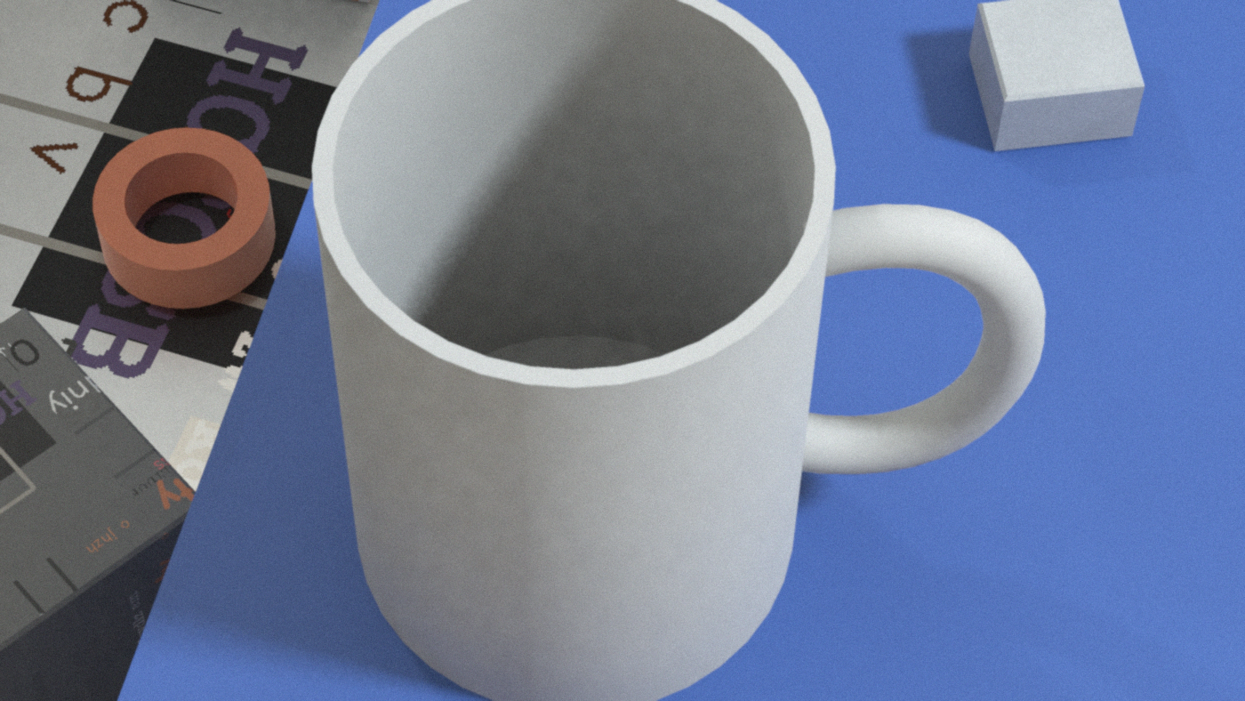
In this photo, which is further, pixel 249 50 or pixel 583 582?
pixel 249 50

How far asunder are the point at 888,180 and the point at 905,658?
101mm

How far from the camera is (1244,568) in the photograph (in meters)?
0.520

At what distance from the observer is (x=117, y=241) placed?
0.834 metres

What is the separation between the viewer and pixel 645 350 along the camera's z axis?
1.767ft

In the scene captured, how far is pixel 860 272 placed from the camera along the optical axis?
1.816ft

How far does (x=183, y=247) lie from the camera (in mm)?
833

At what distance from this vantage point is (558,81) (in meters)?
0.478

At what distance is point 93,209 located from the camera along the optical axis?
0.840m

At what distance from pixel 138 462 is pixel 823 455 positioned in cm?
14.5

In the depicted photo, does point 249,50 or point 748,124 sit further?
point 249,50

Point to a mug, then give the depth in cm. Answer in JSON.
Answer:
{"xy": [597, 256], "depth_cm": 51.9}

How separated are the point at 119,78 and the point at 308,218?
34.8cm

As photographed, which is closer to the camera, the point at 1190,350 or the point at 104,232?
the point at 1190,350

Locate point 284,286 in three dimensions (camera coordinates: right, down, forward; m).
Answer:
(-0.062, -0.012, 0.550)

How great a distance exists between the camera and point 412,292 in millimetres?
505

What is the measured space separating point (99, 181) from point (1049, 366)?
0.382 meters

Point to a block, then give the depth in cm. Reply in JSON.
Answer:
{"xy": [1055, 71], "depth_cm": 55.9}

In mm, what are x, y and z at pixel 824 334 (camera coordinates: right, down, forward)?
(37, -3, 546)
